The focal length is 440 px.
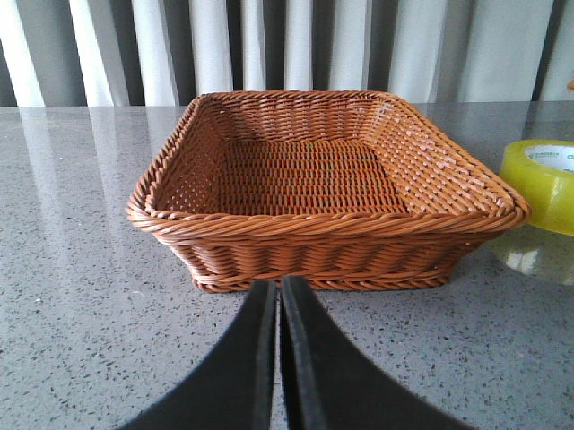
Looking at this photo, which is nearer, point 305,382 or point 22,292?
point 305,382

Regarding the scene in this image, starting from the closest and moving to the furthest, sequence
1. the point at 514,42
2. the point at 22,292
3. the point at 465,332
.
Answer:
the point at 465,332 → the point at 22,292 → the point at 514,42

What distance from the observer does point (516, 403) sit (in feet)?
0.722

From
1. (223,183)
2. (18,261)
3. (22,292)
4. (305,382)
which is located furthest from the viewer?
(223,183)

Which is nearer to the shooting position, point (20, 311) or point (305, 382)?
point (305, 382)

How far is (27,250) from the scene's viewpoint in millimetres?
343

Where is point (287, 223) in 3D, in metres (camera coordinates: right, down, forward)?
(0.000, 0.016, 0.244)

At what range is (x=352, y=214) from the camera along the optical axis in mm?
250

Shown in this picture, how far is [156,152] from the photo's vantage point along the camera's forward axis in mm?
541

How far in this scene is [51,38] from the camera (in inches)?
27.50

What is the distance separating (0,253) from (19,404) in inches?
6.33

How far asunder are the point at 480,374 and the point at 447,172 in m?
0.163

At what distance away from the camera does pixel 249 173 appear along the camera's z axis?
457mm

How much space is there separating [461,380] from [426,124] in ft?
0.846

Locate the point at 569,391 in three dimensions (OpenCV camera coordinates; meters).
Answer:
(0.144, 0.100, 0.226)

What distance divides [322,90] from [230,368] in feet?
2.467

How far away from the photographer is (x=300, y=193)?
16.43 inches

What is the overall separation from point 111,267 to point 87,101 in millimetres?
539

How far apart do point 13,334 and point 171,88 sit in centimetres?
54.5

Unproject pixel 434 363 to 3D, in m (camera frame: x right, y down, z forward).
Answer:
(0.080, 0.092, 0.243)

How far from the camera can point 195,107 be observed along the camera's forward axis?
48.3 cm

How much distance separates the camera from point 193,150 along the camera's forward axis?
409mm

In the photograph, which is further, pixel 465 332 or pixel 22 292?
pixel 22 292
